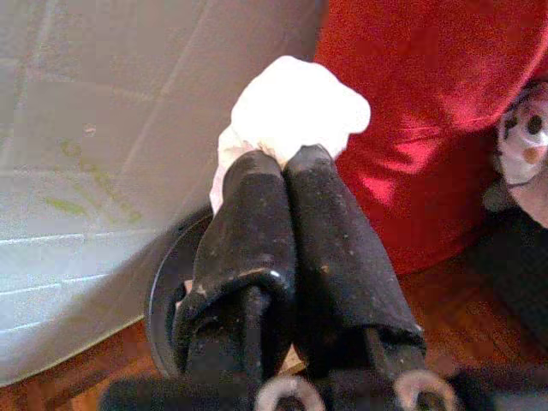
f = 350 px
- What is the depth separation between point (533, 38) and point (93, 145), the farther of the two?
(A) 76 mm
(B) 42 mm
- A
